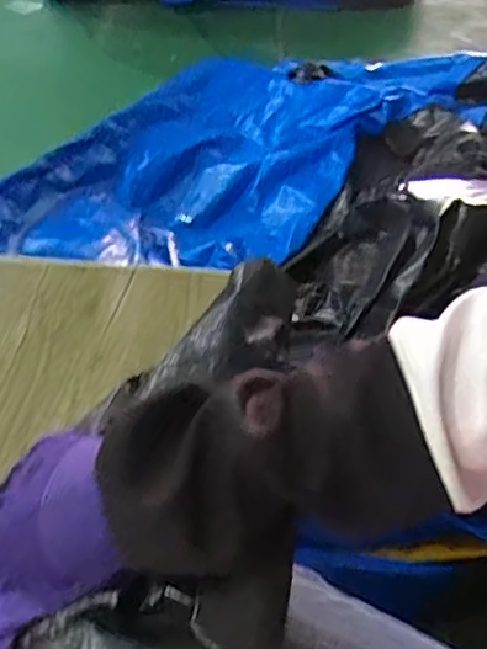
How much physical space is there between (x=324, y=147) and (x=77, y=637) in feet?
2.801

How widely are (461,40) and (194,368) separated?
1.842m

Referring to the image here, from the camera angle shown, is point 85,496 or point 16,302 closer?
point 85,496

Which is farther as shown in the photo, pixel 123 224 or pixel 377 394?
pixel 123 224

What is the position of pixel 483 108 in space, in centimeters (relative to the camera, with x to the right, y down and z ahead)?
(35.8, -32.2, 104.1)

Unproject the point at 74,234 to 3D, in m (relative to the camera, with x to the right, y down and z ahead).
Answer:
(-0.211, -0.113, 0.914)

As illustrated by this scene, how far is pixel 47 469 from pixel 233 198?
730mm

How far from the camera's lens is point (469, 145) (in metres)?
0.926

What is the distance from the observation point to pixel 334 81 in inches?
46.33

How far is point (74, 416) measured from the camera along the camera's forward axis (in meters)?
0.503

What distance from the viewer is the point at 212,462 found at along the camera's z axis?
1.135 ft

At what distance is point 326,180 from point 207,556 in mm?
778

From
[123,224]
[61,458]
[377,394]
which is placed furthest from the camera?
[123,224]

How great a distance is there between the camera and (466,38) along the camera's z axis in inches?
77.89

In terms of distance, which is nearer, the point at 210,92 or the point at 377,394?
the point at 377,394

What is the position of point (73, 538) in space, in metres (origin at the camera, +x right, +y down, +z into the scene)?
(-0.085, 0.108, 0.370)

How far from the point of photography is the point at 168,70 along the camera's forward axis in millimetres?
1754

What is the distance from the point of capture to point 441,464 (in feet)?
1.092

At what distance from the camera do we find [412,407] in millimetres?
336

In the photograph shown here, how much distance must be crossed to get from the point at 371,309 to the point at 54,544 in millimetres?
414

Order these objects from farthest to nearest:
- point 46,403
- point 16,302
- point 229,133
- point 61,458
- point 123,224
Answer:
point 229,133 → point 123,224 → point 16,302 → point 46,403 → point 61,458

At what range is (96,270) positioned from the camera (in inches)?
23.49

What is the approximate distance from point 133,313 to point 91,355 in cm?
4.6
